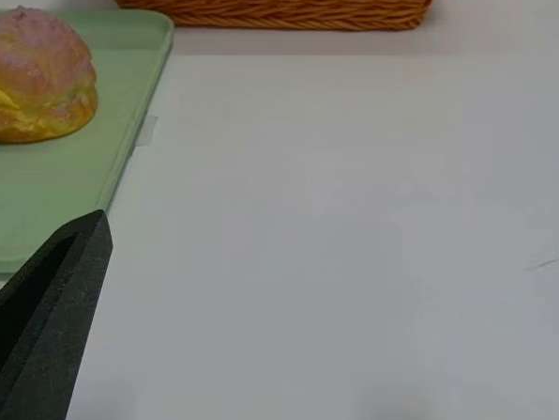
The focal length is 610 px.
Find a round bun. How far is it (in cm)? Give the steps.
Location: (22, 95)
Edge pixels: (5, 13), (32, 141)
Apparent size = sqrt((32 - 5)^2 + (141 - 13)^2) = 131 px
True size: about 6.8 cm
Distance = focal length * true size / apparent size = 610 * 6.8 / 131 = 31.7 cm
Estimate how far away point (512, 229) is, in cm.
28.5
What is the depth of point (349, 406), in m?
0.21
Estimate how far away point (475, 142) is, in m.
0.34
